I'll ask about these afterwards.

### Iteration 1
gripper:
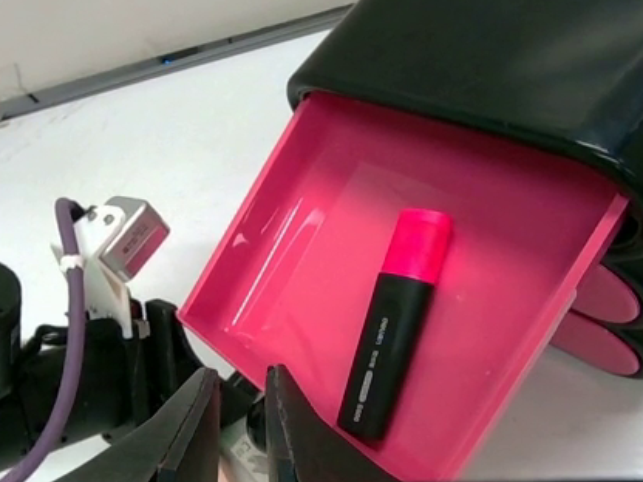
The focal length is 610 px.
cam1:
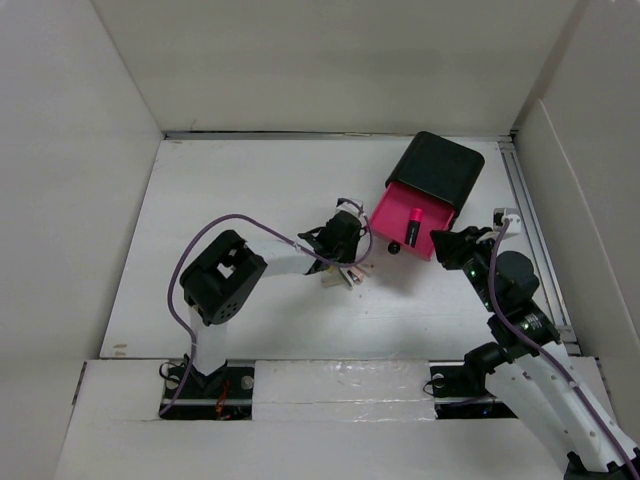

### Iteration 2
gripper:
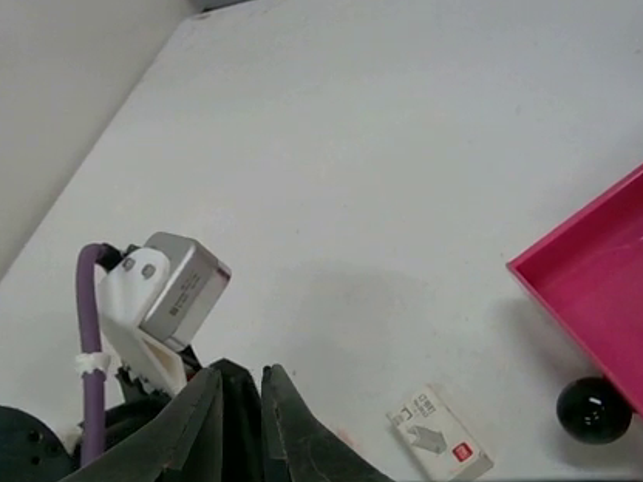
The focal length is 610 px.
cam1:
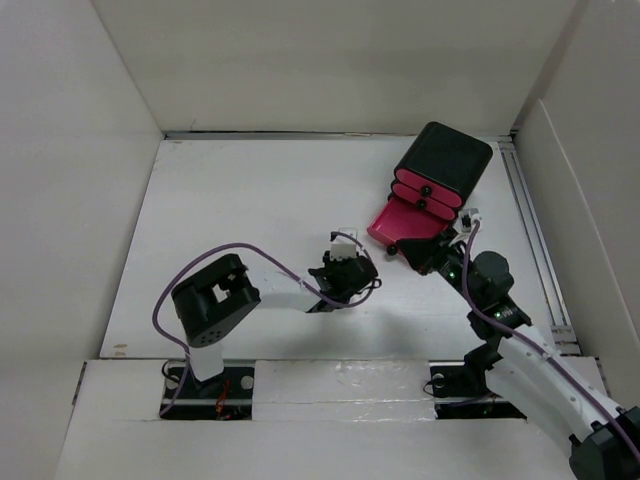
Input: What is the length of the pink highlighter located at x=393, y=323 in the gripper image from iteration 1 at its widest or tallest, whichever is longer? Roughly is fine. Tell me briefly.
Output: Somewhere around 11 cm.
